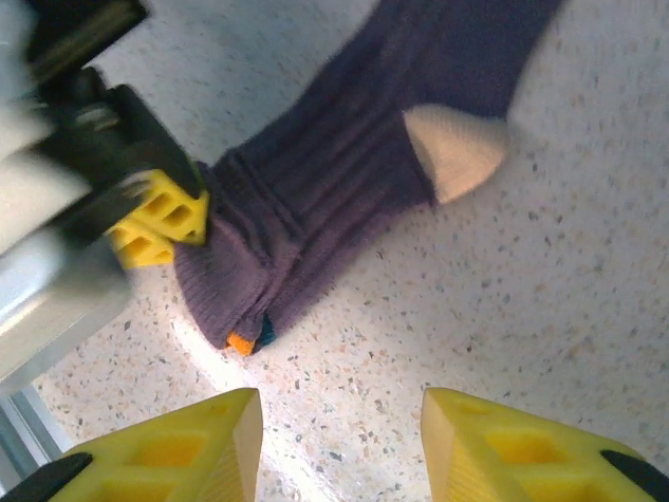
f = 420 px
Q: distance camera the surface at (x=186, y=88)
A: 23.2 centimetres
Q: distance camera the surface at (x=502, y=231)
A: 17.4 centimetres
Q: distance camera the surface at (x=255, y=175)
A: 19.7 centimetres
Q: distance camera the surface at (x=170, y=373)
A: 20.2 centimetres
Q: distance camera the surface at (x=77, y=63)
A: 12.1 centimetres
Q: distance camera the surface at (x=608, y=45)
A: 17.7 centimetres
